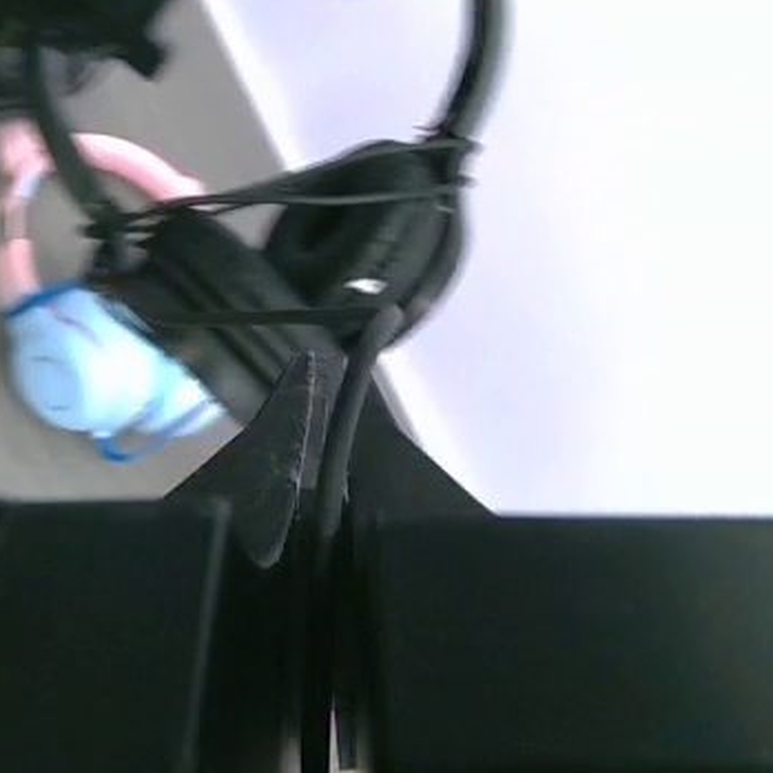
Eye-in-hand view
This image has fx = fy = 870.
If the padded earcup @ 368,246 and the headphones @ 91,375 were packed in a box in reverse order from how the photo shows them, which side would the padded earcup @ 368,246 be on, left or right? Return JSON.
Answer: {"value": "left"}
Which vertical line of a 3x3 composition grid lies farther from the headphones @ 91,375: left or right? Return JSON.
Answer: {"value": "right"}
